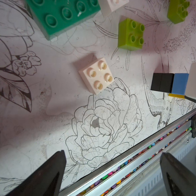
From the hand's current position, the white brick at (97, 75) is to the left.
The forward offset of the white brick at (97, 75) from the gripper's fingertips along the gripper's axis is 6 cm.
